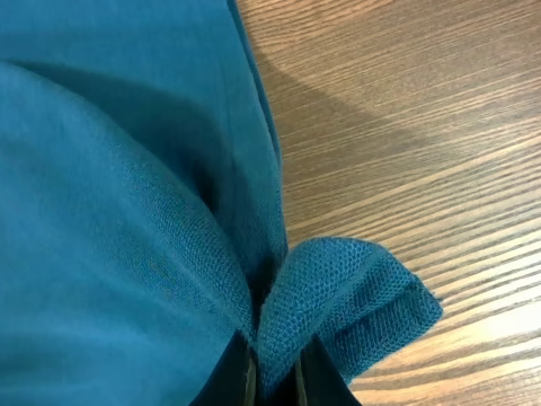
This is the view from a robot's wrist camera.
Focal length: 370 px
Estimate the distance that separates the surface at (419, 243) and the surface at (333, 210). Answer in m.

I'd say 0.064 meters.

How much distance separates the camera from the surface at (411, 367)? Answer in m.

Roughly 0.254 meters from the viewpoint.

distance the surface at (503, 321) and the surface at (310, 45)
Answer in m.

Looks like 0.233 meters.

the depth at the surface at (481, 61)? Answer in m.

Approximately 0.239 meters.

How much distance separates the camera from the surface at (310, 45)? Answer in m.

Its depth is about 0.253 meters.

